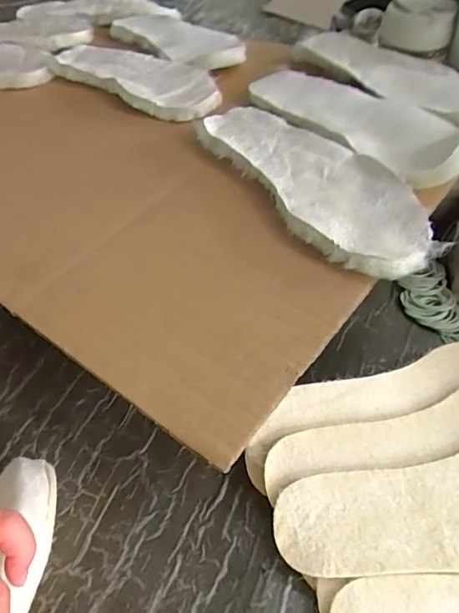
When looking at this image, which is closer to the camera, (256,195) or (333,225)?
(333,225)

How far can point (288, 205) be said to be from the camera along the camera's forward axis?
1.284 feet

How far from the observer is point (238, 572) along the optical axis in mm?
329

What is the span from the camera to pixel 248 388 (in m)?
0.307

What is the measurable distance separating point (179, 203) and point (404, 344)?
0.250 meters

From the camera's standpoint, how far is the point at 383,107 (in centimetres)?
48.0

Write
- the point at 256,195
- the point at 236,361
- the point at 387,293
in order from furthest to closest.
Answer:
the point at 387,293, the point at 256,195, the point at 236,361

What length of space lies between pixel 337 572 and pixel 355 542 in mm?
22

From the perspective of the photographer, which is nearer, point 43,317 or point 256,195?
point 43,317

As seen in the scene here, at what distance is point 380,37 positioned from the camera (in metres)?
0.570

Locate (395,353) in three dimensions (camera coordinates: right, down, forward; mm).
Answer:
(154, 44, 438)

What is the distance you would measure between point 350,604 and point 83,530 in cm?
19.4

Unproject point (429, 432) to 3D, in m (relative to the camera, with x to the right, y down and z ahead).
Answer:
(0.151, 0.095, 0.355)

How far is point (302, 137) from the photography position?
45.2cm

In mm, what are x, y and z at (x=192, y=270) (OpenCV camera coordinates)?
(-30, -29, 380)

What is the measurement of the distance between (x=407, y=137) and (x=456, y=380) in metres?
0.224

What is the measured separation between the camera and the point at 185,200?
44.3 centimetres

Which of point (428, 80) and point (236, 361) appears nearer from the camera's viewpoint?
point (236, 361)

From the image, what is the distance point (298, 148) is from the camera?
442 mm

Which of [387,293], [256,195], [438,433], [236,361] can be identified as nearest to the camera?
[236,361]

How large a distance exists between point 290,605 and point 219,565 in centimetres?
5.5

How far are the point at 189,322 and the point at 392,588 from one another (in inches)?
8.73

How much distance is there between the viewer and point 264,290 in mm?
357
